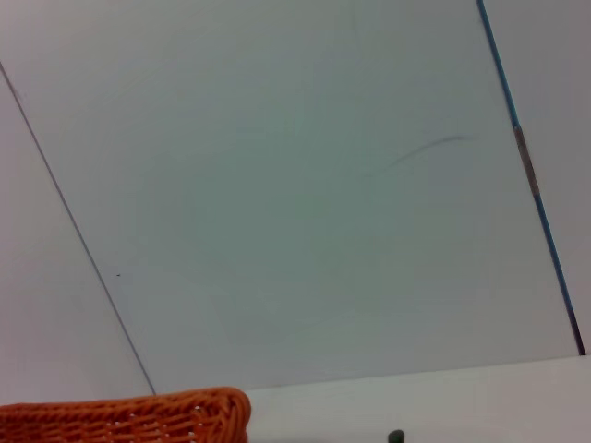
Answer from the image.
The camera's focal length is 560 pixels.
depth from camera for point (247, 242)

55.4 centimeters.

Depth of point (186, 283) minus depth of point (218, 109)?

9.0 centimeters.

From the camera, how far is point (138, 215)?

59.6 centimeters.

